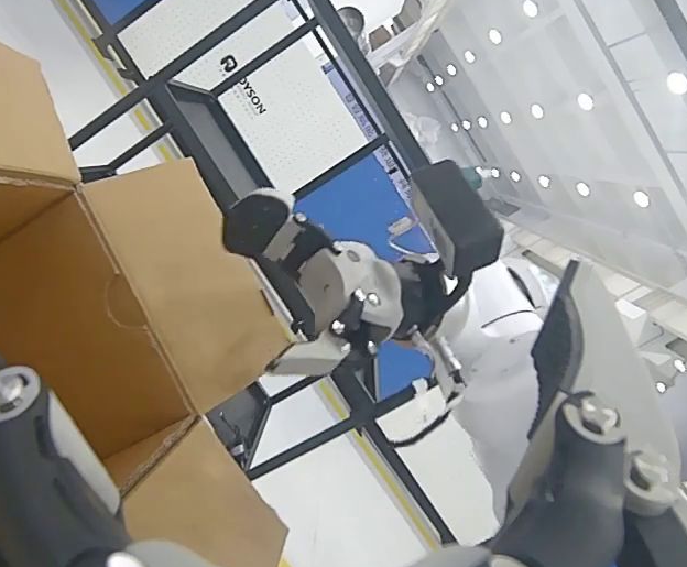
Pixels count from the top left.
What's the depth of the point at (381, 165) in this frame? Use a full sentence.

From the viewpoint of this photo, the point at (381, 165) is 3.02 m away.

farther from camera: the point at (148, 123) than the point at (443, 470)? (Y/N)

N.

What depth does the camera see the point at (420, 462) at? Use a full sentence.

Along the camera's viewing axis, the point at (420, 462) is 3.39 m out.

